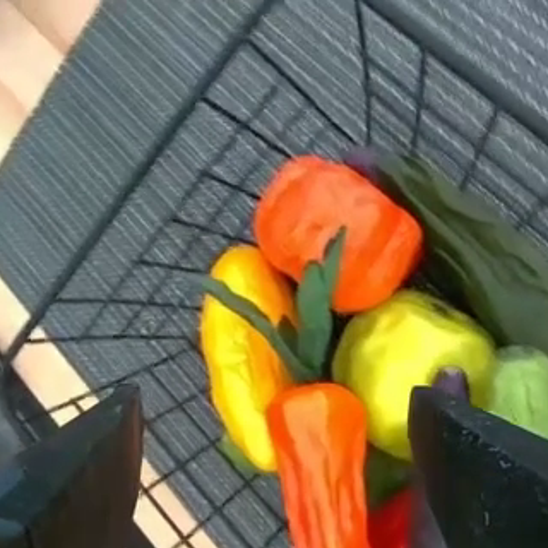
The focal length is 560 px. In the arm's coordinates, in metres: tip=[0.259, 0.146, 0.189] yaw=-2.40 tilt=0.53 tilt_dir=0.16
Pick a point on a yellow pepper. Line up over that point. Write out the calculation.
Yellow pepper: pixel (413, 336)
Where the gripper would land: (399, 333)
Error right in the picture ≈ 0.005 m
Error up in the picture ≈ -0.002 m
Picture right, in the arm's axes = (cos(yaw), sin(yaw)) = (cos(-2.40), sin(-2.40)) = (-0.737, -0.675)
Picture up, in the arm's axes = (-sin(yaw), cos(yaw)) = (0.675, -0.737)
Move = error right * picture right + error up * picture up = 0.005 * (-0.737, -0.675) + (-0.002) * (0.675, -0.737) = (-0.005, -0.002) m
Target = tip + move = (0.259, 0.146) + (-0.005, -0.002) = (0.254, 0.144) m
Length of the move = sqrt((-0.005)^2 + (-0.002)^2) = 0.005 m
Lined up before the move (within 0.02 m)? 0.005 < 0.02, so yes
